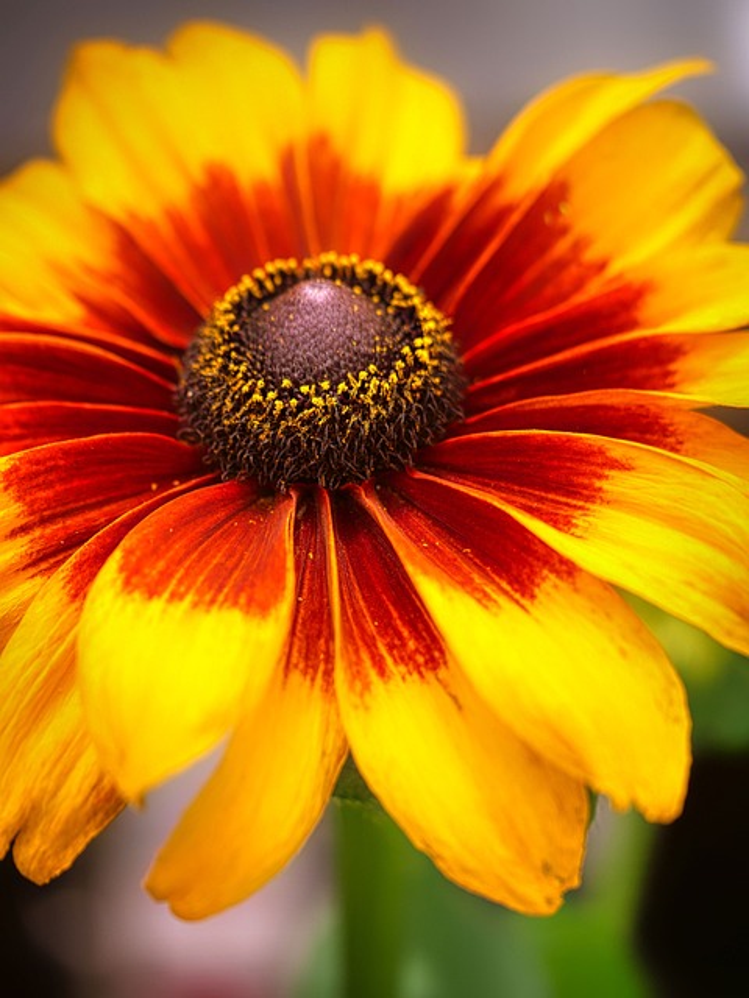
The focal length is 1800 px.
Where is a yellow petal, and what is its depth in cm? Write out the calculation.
Pixel: (445, 739)
Edge pixels: (336, 506), (548, 911)
Span in pixels = sqrt((548 - 336)^2 + (911 - 506)^2) = 457 px
Real span ≈ 3.3 cm
Distance from the camera = focal length * real span / span in pixels = 1800 * 3.3 / 457 = 13.0 cm
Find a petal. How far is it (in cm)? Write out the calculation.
Pixel: (264, 766)
Edge pixels: (202, 916), (314, 513)
Span in pixels = sqrt((314 - 202)^2 + (916 - 513)^2) = 418 px
Real span ≈ 3.0 cm
Distance from the camera = focal length * real span / span in pixels = 1800 * 3.0 / 418 = 12.9 cm
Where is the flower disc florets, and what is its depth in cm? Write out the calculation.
Pixel: (319, 375)
Edge pixels: (178, 399), (456, 353)
Span in pixels = sqrt((456 - 178)^2 + (399 - 353)^2) = 282 px
Real span ≈ 2.5 cm
Distance from the camera = focal length * real span / span in pixels = 1800 * 2.5 / 282 = 16.0 cm
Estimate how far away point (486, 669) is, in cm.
13.0
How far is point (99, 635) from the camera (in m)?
0.131
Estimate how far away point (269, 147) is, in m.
0.184
